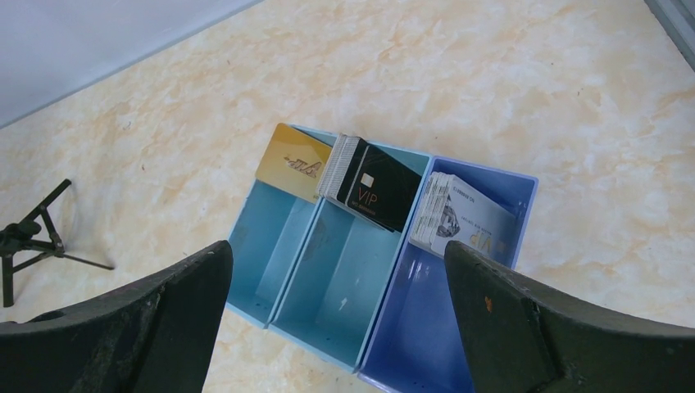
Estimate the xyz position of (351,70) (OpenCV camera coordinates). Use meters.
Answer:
(0.004, -0.151, 0.415)

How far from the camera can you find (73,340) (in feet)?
0.200

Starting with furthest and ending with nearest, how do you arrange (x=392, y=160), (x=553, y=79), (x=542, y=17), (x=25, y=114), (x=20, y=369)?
1. (x=25, y=114)
2. (x=542, y=17)
3. (x=553, y=79)
4. (x=392, y=160)
5. (x=20, y=369)

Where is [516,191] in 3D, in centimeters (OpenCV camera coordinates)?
(12.7, -0.6, 26.6)

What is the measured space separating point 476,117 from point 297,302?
0.241m

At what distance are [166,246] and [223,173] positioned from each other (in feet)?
0.367

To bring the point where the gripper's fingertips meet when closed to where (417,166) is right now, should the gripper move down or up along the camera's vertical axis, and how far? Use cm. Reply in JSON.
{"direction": "up", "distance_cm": 4.7}

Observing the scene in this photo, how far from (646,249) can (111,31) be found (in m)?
0.708

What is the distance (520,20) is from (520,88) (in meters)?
0.081

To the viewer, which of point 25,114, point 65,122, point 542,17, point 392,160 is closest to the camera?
point 392,160

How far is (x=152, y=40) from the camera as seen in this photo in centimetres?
55.7

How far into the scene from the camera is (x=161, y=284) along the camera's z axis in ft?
0.305

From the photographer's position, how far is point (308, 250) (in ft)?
0.933

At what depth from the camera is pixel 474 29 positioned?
0.376m

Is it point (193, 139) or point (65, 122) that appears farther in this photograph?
point (65, 122)

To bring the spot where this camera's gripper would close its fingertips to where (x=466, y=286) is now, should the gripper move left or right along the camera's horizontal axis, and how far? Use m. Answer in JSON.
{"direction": "right", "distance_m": 0.045}

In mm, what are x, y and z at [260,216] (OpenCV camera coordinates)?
(-83, 17, 338)

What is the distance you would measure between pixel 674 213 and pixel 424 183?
19.5 centimetres

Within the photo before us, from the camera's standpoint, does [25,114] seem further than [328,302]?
Yes

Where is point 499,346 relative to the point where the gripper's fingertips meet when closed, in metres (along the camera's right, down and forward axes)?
(0.046, 0.021, -0.051)

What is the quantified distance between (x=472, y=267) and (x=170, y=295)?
9.3 centimetres

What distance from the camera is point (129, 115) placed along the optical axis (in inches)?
20.88

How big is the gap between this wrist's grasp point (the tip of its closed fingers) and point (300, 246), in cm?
13.8

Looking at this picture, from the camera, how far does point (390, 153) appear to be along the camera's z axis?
295 millimetres

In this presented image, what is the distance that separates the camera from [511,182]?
10.13 inches

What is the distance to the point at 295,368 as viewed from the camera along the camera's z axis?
1.079 ft

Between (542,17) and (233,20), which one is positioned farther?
(233,20)
